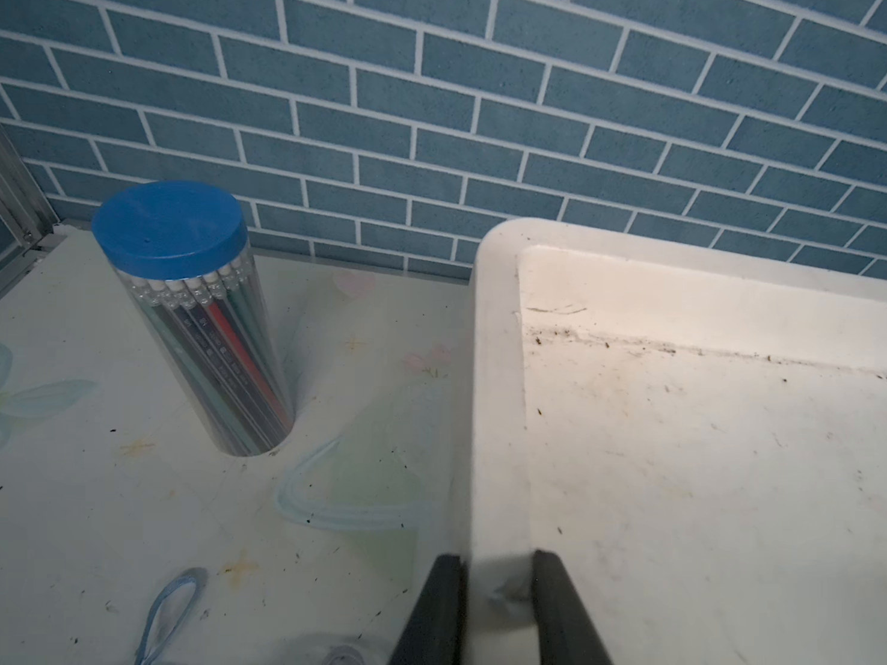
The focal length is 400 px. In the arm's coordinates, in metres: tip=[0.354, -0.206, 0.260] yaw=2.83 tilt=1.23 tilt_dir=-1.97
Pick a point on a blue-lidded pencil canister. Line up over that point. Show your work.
Blue-lidded pencil canister: at (169, 230)
Spot straight below the gripper: (496, 559)
Offset right in the picture ~ -0.164 m
Offset up in the picture ~ 0.155 m
Picture right, in the arm's axes = (cos(yaw), sin(yaw)) = (cos(2.83), sin(2.83)) = (-0.952, 0.307)
Picture up, in the arm's axes = (-sin(yaw), cos(yaw)) = (-0.307, -0.952)
Move = offset right * picture right + offset up * picture up = -0.164 * (-0.952, 0.307) + 0.155 * (-0.307, -0.952) = (0.109, -0.198) m
New position = tip + move = (0.354, -0.206) + (0.109, -0.198) = (0.463, -0.404) m
Length of the move = sqrt(0.109**2 + (-0.198)**2) = 0.226 m
Lined up already (within 0.02 m)? 0.226 >= 0.02, so no
